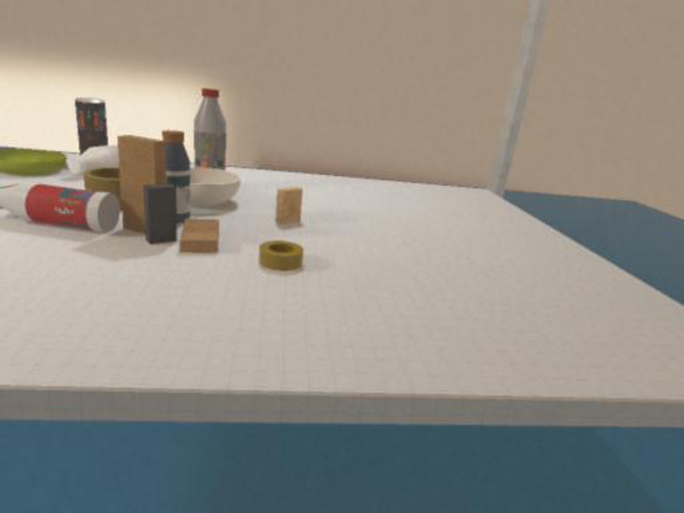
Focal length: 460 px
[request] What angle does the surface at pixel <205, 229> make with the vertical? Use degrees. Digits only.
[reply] 90
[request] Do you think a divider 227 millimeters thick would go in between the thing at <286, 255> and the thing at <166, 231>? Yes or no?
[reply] no
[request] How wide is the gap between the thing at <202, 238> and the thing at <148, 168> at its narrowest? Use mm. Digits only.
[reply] 22
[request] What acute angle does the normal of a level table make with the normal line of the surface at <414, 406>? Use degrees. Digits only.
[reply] 90
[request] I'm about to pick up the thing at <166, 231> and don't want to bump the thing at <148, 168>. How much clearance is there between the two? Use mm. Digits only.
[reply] 9
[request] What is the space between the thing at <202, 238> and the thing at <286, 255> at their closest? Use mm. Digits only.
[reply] 53
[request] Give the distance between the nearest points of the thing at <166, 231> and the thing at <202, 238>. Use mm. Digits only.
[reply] 7
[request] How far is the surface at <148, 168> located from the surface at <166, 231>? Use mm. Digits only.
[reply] 82
